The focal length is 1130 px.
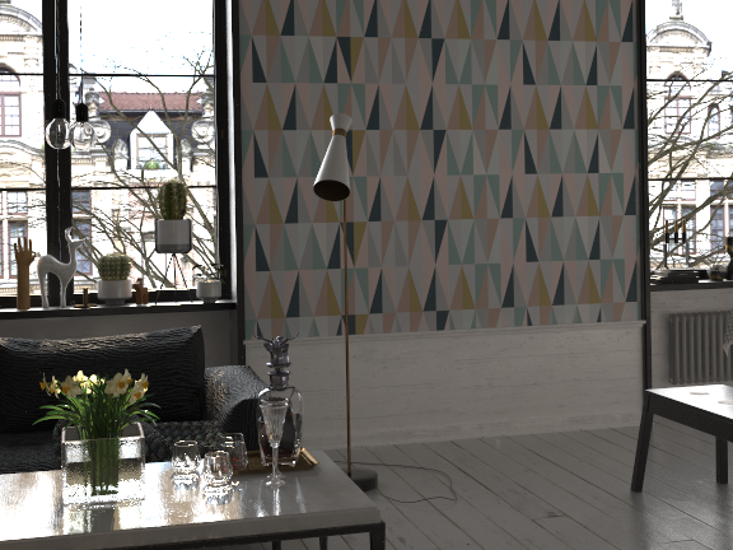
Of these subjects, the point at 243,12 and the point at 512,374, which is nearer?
the point at 243,12

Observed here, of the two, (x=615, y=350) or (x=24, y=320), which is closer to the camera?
(x=24, y=320)

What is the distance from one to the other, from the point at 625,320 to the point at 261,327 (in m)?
2.08

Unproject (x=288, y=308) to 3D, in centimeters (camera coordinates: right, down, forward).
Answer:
(-41, 17, 592)

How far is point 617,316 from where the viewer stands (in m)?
6.39

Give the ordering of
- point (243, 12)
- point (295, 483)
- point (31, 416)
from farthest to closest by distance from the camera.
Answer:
point (243, 12), point (31, 416), point (295, 483)

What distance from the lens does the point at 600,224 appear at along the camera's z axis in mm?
6327

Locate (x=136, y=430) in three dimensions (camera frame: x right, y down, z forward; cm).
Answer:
(-66, 45, 329)

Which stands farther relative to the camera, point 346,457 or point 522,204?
point 522,204

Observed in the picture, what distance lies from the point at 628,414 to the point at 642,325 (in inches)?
20.0

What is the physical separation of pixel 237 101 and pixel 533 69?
166 centimetres

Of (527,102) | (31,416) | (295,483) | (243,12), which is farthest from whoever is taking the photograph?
(527,102)

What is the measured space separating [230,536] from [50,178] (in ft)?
10.9

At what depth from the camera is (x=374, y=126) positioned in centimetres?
597

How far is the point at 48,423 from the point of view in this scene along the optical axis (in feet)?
14.9

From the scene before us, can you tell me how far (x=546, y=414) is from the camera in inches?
248

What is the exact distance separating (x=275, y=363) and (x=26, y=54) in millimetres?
33792

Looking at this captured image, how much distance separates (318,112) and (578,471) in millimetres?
2237

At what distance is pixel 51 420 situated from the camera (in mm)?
4544

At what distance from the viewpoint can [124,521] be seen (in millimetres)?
2920

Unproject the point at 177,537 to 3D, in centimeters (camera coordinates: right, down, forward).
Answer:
(-47, 66, 288)

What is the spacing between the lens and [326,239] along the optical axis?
5.94 metres

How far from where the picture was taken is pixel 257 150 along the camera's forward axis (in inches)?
229
